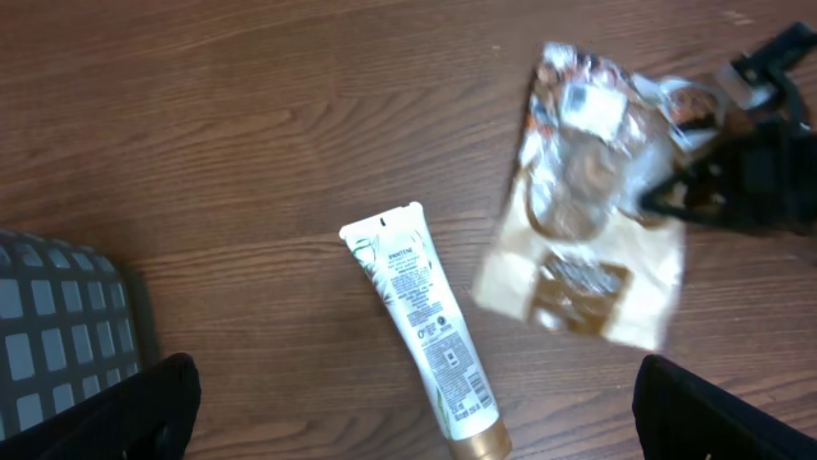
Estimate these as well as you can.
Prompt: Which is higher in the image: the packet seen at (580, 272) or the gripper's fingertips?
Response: The packet seen at (580, 272).

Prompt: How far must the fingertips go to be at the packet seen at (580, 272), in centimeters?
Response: 30.0 cm.

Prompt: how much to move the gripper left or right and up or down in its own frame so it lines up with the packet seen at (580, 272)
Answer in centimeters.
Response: 14.6 cm to the right; 11.7 cm down.

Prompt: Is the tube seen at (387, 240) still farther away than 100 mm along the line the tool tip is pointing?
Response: Yes.

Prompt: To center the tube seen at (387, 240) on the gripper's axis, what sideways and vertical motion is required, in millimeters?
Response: 20 mm to the left; 87 mm down.

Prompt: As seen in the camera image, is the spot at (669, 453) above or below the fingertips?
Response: Below.

